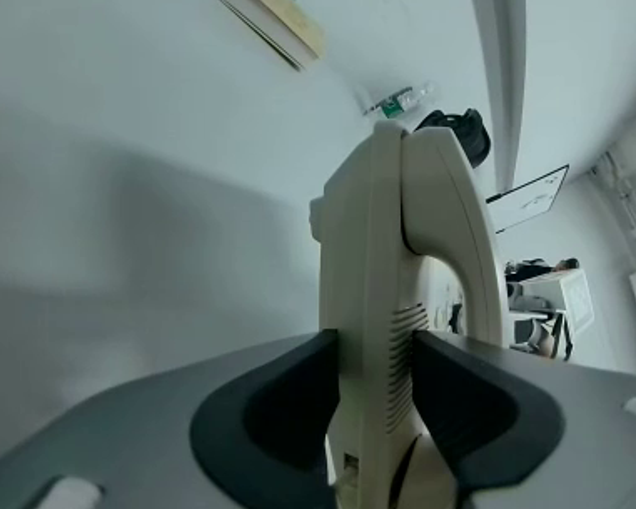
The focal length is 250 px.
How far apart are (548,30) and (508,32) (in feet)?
0.634

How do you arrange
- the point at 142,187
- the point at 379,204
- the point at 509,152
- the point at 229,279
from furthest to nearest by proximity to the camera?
the point at 509,152, the point at 229,279, the point at 142,187, the point at 379,204

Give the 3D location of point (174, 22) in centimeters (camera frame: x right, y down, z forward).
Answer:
(-19.7, -27.4, 22.5)

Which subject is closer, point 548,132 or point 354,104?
point 354,104

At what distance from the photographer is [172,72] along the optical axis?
0.720 ft

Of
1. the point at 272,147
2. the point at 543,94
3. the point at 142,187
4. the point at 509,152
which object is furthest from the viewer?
the point at 509,152

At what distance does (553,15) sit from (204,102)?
134.8 cm

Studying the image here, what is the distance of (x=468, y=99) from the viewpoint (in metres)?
1.109

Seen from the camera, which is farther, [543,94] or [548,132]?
[548,132]

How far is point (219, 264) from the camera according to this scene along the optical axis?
0.724ft

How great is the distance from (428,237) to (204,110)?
275 mm

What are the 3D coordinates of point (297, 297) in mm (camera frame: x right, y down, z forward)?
(-22, 48, 281)

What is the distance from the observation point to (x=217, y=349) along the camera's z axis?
194mm

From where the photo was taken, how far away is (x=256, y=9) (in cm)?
31.7

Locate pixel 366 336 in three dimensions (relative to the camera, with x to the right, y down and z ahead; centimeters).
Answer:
(1.9, 3.3, 9.9)

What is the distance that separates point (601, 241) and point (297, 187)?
189.00 inches

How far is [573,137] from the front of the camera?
1.378 meters

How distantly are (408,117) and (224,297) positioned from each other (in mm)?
1416

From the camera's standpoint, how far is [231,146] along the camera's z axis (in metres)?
0.268

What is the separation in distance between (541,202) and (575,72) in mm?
1340

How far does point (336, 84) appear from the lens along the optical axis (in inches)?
24.35

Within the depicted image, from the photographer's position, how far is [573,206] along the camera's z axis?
265.3 cm

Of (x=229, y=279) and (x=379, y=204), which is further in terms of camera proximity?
(x=229, y=279)
